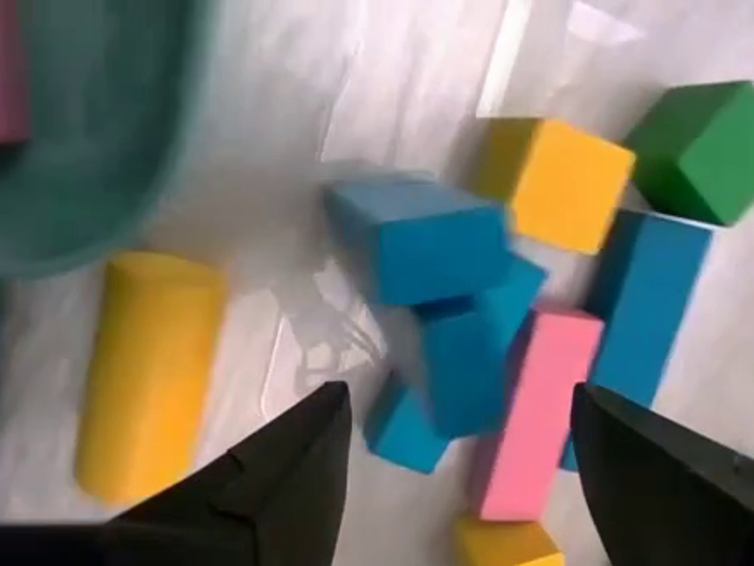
To get the yellow block at (163, 292) sliding toward the pink block at (520, 456), which side of it do I hit, left or right, camera view?
Answer:
left
A gripper starting at the camera moves straight at a fixed speed. Which of the blue block at (420, 232) or the pink block at (520, 456) takes more time to reach?
Answer:
the pink block
Pushed sideways the short way to the frame's border, which border does the green block at (711, 145) hit, left or right?
Answer:
right
Always grabbing the rightmost remaining item in view, which of the green block at (711, 145) or the yellow block at (163, 292) gets picked second?
Answer:
the yellow block
